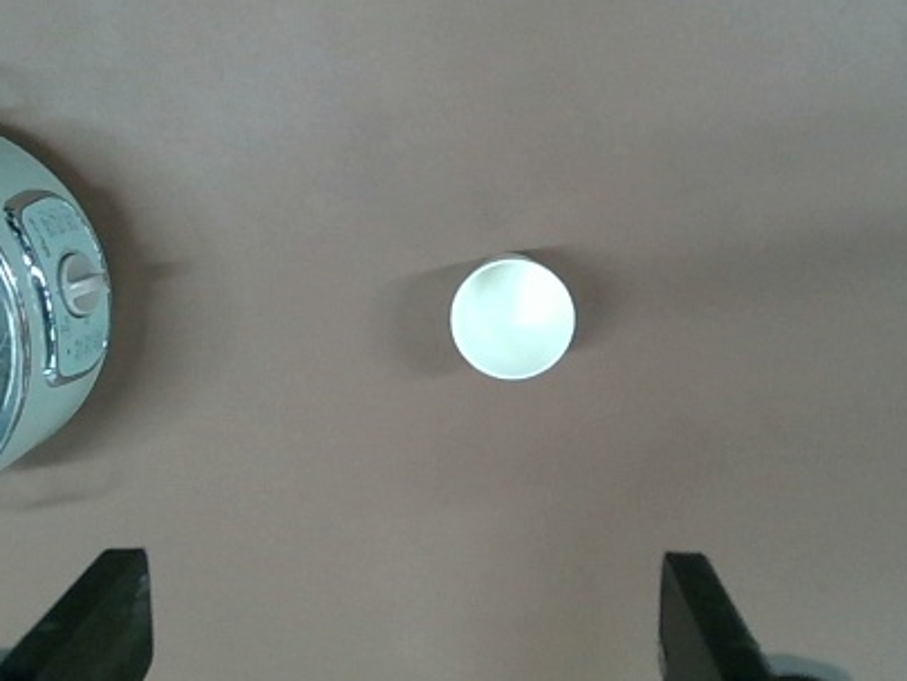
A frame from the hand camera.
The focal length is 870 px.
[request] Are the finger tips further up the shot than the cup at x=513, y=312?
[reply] No.
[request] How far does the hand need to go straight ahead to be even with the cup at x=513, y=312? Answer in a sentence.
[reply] In the gripper's forward direction, the gap from the tips to the cup at x=513, y=312 measures 383 mm.
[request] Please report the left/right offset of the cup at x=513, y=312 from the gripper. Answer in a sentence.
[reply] Lining my fingers up with the cup at x=513, y=312 takes a sideways move of 44 mm right.
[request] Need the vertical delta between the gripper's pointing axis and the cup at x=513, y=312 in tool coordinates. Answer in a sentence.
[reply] In the end effector frame, the vertical misalignment between the approach axis and the cup at x=513, y=312 is 3 mm up.
